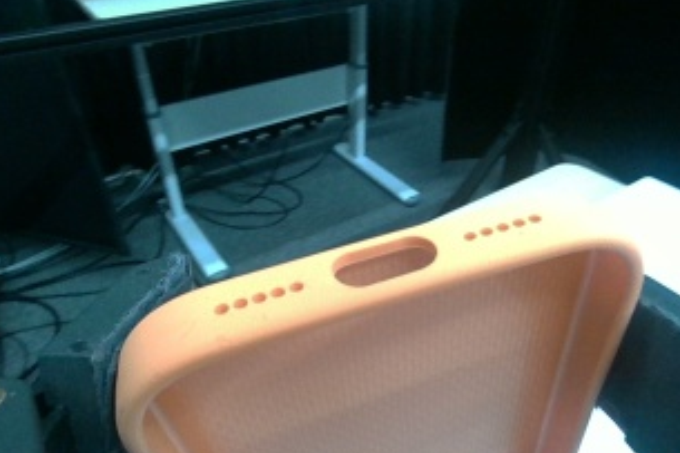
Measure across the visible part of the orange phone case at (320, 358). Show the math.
Actual span ≈ 7.6 cm
Edges: (121, 358), (612, 358)
Span in the image = 612 - 121 = 491 px
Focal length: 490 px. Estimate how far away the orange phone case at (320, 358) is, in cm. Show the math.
Depth = focal length · actual span / span in the image = 490 · 7.6 / 491 = 7.6 cm
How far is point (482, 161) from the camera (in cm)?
157.1
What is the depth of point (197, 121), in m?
1.520
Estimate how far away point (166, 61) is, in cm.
159.3
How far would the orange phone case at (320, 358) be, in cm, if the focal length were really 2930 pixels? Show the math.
Depth = focal length · actual span / span in the image = 2930 · 7.6 / 491 = 45.4 cm
